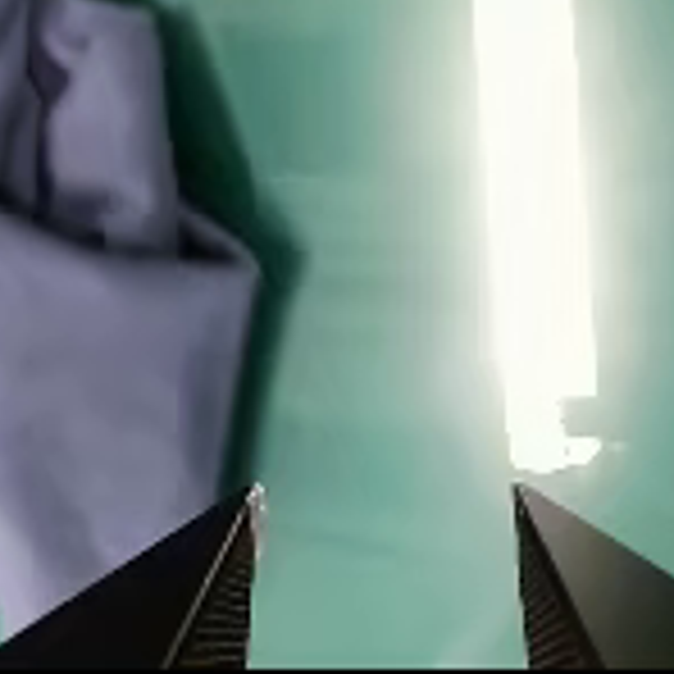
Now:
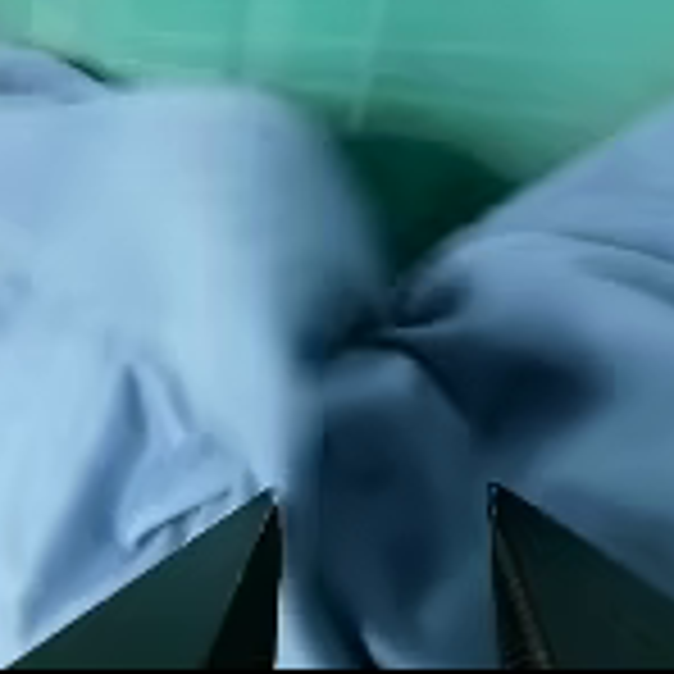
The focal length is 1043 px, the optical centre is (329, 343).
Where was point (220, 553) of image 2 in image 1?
on the gripper
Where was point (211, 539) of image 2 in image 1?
on the gripper
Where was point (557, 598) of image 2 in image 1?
on the gripper
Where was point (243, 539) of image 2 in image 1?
on the gripper
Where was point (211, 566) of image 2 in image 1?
on the gripper
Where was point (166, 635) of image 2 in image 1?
on the gripper
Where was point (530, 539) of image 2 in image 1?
on the gripper
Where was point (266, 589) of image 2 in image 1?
on the gripper
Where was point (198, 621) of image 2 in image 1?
on the gripper
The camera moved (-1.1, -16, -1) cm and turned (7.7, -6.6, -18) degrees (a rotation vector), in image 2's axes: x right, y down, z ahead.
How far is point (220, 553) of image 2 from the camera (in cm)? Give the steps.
Same point in image 1: it moves with the camera, so can't triangulate
Estimated depth ≈ 13.8 cm
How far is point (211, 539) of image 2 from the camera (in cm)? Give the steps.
Same point in image 1: it moves with the camera, so can't triangulate
Estimated depth ≈ 14.3 cm
